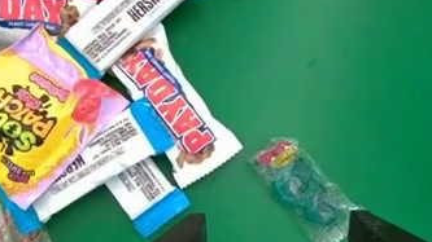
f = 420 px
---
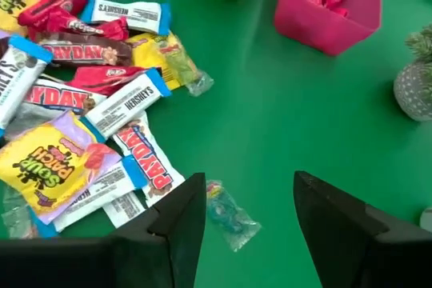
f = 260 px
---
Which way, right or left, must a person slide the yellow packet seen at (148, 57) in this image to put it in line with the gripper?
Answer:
right
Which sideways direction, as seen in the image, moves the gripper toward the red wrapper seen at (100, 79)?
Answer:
left
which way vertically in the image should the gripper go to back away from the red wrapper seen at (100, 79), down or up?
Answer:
down
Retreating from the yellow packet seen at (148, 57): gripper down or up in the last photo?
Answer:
down
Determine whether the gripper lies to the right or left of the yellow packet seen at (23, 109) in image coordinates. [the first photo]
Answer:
right
